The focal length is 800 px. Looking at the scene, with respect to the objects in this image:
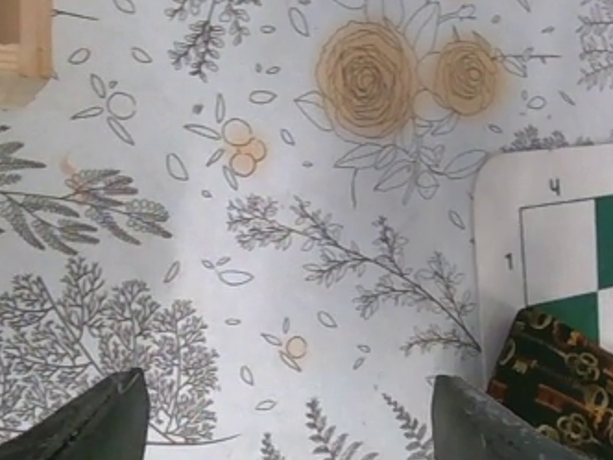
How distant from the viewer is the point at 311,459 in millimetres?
264

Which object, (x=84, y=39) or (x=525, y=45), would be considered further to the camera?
(x=525, y=45)

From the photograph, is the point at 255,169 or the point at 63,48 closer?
the point at 63,48

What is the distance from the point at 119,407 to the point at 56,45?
0.138m

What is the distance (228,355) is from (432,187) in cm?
9.5

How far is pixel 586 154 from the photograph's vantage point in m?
0.314

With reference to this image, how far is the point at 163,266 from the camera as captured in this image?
0.791ft

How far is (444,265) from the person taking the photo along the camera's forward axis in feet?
0.943

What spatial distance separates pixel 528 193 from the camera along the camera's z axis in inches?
11.90

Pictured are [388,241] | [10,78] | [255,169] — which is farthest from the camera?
[388,241]

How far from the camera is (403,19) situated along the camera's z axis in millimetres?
278

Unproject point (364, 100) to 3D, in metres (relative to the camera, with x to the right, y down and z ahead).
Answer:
(0.019, -0.043, 0.272)

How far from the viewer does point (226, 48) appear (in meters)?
0.250

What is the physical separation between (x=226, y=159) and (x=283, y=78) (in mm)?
33

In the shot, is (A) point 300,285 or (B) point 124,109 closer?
(B) point 124,109

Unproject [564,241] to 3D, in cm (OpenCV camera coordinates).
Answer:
(10.0, 0.5, 31.0)

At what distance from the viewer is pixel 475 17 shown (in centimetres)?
29.2

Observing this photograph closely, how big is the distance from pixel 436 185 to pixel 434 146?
1.4 cm

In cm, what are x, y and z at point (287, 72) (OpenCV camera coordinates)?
(-0.6, -5.0, 25.9)

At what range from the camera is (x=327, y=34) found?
0.871ft

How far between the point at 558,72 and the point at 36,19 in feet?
0.677

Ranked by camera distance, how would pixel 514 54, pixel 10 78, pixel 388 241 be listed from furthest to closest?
pixel 514 54 → pixel 388 241 → pixel 10 78

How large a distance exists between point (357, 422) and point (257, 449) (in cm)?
3.8
